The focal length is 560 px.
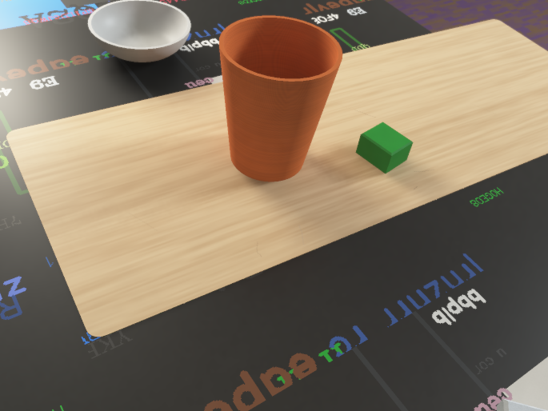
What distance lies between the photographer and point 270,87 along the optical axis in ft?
1.224

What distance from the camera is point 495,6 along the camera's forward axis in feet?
7.808

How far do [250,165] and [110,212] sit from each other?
0.112 meters

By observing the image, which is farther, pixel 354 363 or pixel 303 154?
pixel 303 154

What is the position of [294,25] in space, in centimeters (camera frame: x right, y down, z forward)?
(1.6, -13.8, 43.0)

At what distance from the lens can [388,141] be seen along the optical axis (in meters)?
0.468

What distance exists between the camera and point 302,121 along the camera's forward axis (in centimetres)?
40.5

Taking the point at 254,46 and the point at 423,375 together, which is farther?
the point at 254,46

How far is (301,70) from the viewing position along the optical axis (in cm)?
44.8

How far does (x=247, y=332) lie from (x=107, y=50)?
0.317m

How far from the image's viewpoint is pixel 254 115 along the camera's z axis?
15.65 inches

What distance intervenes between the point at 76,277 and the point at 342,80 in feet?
1.085

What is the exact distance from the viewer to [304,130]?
1.361ft

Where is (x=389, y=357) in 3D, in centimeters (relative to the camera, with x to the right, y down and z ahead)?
(7.3, 9.6, 35.2)

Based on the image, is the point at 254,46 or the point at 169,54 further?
the point at 169,54

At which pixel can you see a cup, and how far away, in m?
(271,104), 0.385 m

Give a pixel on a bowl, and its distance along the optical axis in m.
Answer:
[139,29], 0.583 m

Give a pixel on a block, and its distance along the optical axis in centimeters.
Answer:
(384, 147), 46.2 centimeters

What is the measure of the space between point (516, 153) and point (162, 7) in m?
0.381

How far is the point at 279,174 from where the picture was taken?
446 mm
